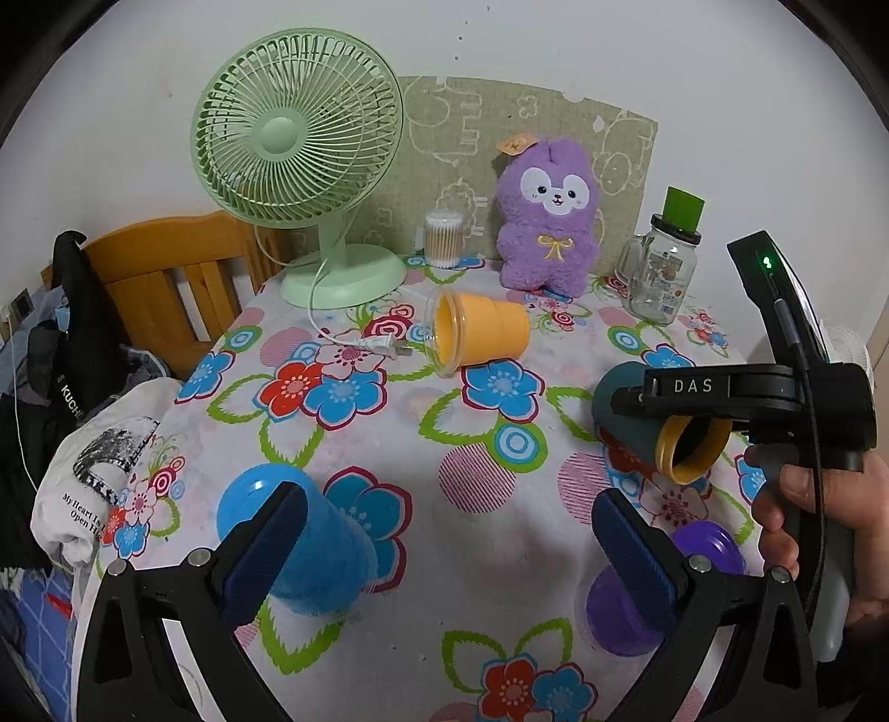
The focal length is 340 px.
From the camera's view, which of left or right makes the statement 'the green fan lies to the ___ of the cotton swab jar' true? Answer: left
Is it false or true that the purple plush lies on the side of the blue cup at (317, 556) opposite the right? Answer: false
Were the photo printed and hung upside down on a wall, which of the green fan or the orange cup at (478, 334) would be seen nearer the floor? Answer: the green fan
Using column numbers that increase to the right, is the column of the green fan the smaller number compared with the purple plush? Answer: yes
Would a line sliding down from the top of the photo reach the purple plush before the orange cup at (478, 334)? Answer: yes
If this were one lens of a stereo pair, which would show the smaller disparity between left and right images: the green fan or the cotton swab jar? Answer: the cotton swab jar
